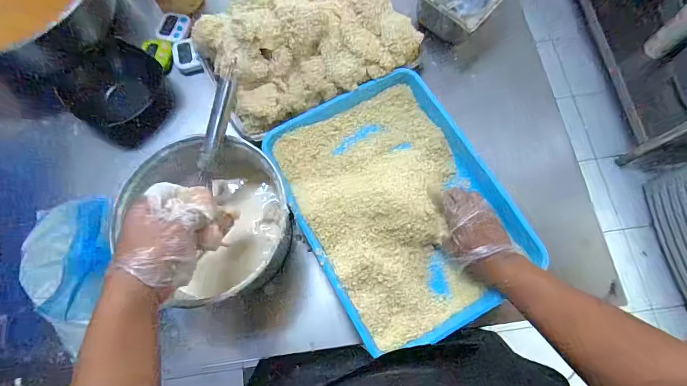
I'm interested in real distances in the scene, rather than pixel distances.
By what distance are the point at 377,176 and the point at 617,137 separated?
137.1 centimetres

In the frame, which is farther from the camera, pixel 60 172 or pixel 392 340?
pixel 60 172

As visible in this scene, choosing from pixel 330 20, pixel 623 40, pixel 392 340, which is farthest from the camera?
pixel 623 40

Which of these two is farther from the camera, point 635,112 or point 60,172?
point 635,112

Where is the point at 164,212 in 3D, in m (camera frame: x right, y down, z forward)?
(-0.195, 0.022, 0.396)

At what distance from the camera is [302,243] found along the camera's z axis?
0.581 meters

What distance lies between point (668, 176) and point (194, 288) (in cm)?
156.9

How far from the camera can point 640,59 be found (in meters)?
1.454

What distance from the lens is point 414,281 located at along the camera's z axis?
548mm

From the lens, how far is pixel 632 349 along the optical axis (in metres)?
0.367

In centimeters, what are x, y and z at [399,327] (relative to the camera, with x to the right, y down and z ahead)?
(8.1, 19.5, 52.7)

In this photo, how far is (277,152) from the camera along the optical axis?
0.612 meters

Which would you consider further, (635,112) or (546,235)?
(635,112)

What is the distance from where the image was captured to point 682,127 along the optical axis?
125.4 cm

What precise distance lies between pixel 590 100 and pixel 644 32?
312 mm

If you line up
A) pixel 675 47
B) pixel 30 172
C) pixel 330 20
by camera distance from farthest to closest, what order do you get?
pixel 675 47, pixel 30 172, pixel 330 20

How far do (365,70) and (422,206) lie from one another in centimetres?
25.5

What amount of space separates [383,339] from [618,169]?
4.644ft

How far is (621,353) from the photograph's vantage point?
373mm

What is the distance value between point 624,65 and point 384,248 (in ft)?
5.144

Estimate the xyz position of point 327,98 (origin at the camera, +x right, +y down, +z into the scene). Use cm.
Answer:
(-2.7, -16.5, 63.4)

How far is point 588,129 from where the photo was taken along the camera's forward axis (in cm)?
153.2

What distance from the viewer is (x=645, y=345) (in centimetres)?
36.1
